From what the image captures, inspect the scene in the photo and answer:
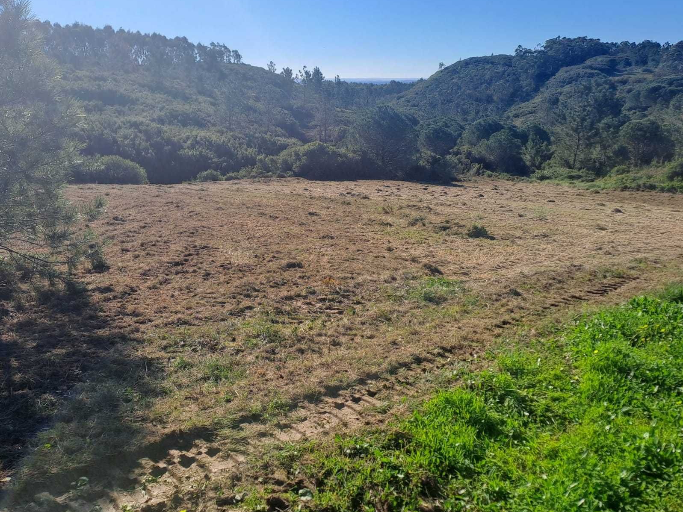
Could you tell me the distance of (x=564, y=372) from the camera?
197 inches

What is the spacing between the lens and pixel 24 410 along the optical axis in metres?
4.18

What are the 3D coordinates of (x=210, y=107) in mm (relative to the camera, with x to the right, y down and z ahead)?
(-14891, -16909, 50293)

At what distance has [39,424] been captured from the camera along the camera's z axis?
3.99m

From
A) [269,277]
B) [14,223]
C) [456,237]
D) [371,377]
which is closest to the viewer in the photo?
[371,377]

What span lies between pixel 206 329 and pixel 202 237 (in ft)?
18.7

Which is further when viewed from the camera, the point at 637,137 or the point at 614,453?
the point at 637,137

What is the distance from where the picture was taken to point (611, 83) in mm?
74451

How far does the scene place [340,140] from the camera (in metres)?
43.0

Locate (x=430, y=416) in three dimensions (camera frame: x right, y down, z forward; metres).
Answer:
(0.79, 1.42, 4.13)

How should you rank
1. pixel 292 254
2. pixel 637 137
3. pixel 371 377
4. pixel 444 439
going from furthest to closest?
pixel 637 137, pixel 292 254, pixel 371 377, pixel 444 439

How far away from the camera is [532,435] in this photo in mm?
3897

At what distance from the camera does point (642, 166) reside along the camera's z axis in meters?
33.3

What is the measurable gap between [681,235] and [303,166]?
2210cm

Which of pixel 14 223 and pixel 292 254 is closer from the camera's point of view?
pixel 14 223

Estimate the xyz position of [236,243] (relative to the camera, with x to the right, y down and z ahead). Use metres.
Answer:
(-2.57, -0.31, 10.99)

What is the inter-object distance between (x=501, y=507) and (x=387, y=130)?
31.0 meters

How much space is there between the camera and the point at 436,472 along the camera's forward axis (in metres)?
3.45

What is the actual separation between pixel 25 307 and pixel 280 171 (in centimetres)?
2466

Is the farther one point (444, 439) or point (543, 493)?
point (444, 439)

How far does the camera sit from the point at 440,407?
13.9ft

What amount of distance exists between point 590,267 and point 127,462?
9031mm

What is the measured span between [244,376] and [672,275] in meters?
8.47
